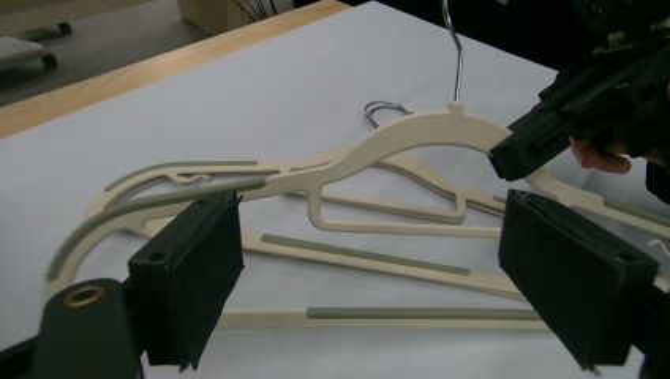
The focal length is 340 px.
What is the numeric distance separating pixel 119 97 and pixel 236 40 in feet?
0.687

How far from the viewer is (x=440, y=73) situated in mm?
439

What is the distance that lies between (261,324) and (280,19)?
520mm

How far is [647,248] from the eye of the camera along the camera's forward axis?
0.265 metres

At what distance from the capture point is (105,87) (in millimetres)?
415

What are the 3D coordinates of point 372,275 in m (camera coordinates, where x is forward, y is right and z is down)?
(0.241, 0.026, 0.060)

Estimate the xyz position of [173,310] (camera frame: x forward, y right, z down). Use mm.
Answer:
(66, -31, 23)

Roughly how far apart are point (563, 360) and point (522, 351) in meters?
0.024

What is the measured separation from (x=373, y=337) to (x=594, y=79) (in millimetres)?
211

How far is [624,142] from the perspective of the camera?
0.641ft

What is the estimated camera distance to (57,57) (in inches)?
61.64

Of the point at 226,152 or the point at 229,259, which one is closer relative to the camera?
the point at 229,259

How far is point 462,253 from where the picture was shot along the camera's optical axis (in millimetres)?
257

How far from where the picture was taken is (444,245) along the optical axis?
26.1 cm

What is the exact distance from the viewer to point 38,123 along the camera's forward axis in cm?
36.3

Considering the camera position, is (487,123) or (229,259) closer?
(229,259)

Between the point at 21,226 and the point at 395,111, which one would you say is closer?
the point at 21,226

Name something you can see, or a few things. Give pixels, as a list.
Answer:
- raised hanger (380, 150)
